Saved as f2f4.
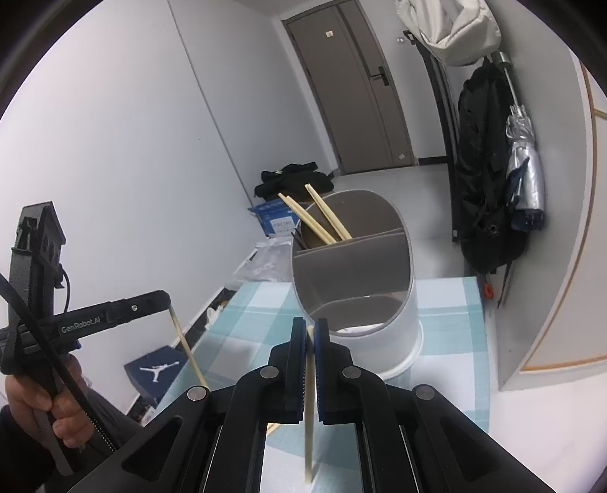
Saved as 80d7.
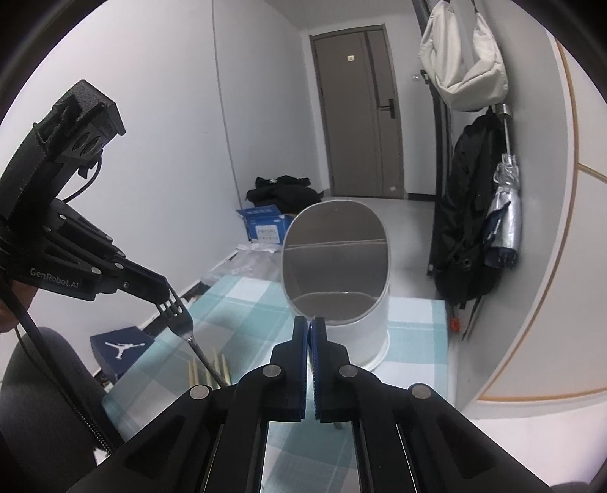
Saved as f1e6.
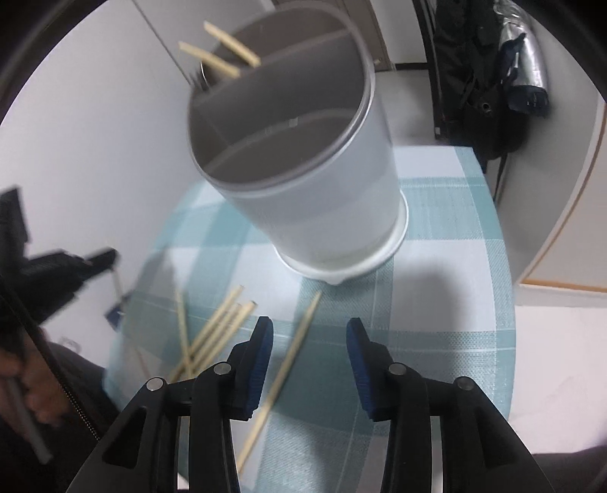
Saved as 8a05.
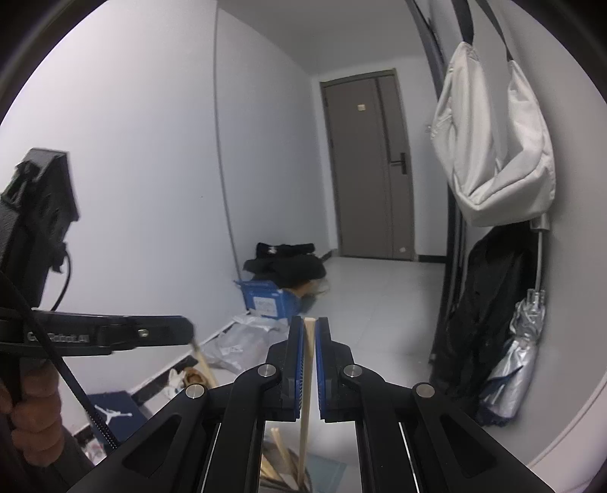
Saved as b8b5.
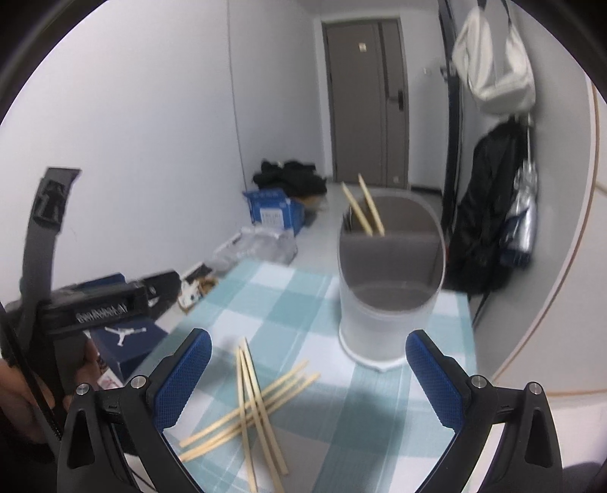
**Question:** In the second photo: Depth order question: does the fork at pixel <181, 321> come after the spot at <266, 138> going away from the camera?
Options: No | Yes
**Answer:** No

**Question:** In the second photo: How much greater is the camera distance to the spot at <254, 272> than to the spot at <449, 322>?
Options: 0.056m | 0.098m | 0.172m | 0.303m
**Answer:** 0.303m

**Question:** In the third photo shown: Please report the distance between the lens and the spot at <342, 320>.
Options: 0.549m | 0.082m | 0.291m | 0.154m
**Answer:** 0.154m

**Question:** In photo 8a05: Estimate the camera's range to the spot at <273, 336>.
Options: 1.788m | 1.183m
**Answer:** 1.183m

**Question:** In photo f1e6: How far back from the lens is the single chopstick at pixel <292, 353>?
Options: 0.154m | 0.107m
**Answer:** 0.154m

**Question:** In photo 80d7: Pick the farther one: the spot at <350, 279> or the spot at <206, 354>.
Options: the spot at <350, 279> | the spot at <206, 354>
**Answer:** the spot at <206, 354>

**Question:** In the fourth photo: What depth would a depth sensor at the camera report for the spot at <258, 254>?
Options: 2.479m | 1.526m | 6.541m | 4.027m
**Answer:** 1.526m

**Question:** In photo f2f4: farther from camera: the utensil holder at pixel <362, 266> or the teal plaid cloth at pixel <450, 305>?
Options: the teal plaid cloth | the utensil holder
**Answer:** the teal plaid cloth

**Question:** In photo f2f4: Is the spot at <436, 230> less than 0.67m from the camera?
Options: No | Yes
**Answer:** No

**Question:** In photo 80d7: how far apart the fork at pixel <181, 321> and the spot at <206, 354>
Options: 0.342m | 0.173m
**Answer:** 0.173m

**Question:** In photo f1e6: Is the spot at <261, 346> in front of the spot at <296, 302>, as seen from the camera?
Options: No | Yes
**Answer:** Yes

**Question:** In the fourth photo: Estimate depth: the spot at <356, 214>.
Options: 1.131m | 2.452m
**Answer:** 2.452m

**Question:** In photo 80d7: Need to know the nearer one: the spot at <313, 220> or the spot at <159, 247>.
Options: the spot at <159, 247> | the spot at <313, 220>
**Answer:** the spot at <313, 220>

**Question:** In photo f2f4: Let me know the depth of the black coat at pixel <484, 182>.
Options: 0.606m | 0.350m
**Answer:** 0.350m

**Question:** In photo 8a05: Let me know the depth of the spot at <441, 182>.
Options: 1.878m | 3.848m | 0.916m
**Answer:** 1.878m

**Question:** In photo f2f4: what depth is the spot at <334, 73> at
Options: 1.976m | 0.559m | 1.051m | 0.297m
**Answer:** 1.976m

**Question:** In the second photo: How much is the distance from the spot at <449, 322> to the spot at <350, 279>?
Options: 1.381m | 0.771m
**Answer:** 0.771m

